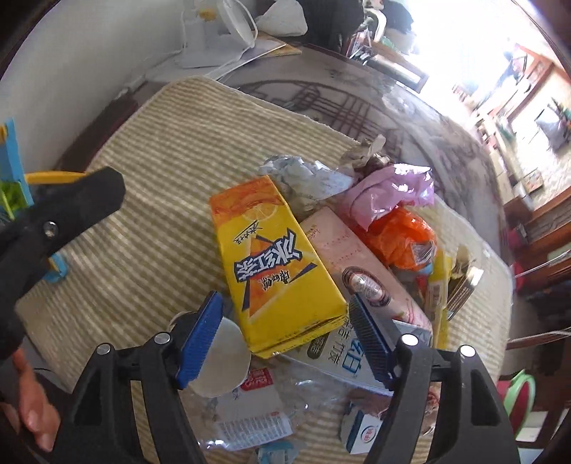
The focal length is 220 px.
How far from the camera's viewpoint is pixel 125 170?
0.217m

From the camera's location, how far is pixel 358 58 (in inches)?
39.01

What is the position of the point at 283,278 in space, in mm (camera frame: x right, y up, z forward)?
(-2, -21, 122)

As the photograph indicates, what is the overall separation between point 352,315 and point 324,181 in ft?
0.395

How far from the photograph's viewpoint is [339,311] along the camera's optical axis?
0.107 m

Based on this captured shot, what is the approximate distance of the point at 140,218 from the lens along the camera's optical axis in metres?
0.202

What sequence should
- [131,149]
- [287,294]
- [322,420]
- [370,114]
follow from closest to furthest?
[287,294]
[322,420]
[131,149]
[370,114]

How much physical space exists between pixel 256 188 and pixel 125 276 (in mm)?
160

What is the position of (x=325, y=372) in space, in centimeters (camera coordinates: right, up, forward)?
(2.5, -8.4, 12.1)

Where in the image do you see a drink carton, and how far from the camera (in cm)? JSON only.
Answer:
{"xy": [271, 257], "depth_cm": 13.1}

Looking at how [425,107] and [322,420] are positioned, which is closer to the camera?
[322,420]

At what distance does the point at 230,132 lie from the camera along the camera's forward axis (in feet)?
0.846

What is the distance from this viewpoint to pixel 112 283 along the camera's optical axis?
17.2cm

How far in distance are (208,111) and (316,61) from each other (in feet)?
1.057

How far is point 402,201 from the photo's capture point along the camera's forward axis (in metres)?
0.183

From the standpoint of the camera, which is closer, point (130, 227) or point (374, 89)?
point (130, 227)

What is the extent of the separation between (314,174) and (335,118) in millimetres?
192

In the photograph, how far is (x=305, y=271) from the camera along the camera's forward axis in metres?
0.122
